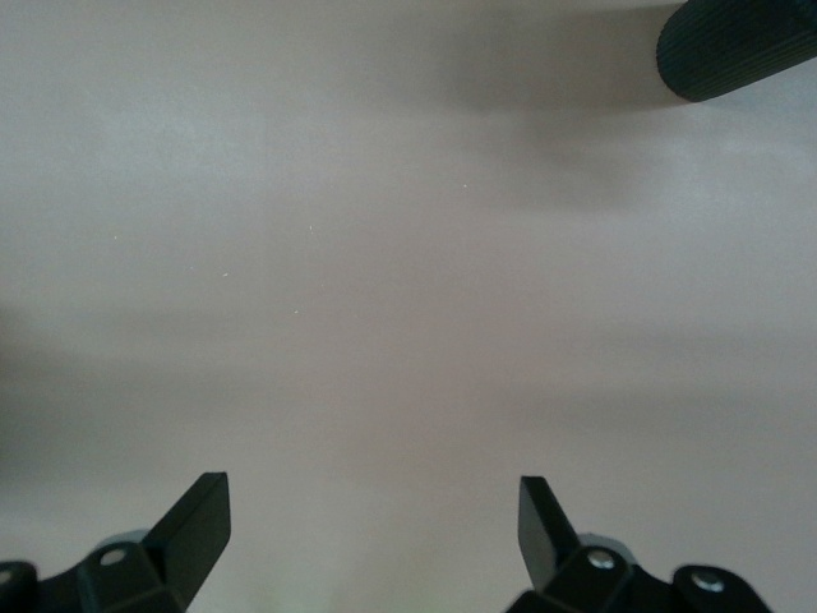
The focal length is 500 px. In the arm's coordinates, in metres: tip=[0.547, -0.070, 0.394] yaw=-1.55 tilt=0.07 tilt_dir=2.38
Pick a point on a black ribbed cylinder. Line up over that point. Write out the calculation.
Black ribbed cylinder: at (741, 45)
Going straight down, the gripper lands at: (415, 304)
Gap right in the picture ≈ 0.242 m
Gap up in the picture ≈ 0.213 m
Picture right, in the arm's axes = (cos(yaw), sin(yaw)) = (cos(-1.55), sin(-1.55)) = (0.021, -1.000)
Picture up, in the arm's axes = (-sin(yaw), cos(yaw)) = (1.000, 0.021)
Move = gap right · picture right + gap up · picture up = 0.242 · (0.021, -1.000) + 0.213 · (1.000, 0.021) = (0.218, -0.238) m
New position = tip + move = (0.547, -0.070) + (0.218, -0.238) = (0.765, -0.308) m
Length of the move = √(0.218² + (-0.238)²) = 0.323 m
Lined up to begin with (within 0.02 m)? 0.323 ≥ 0.02, so no
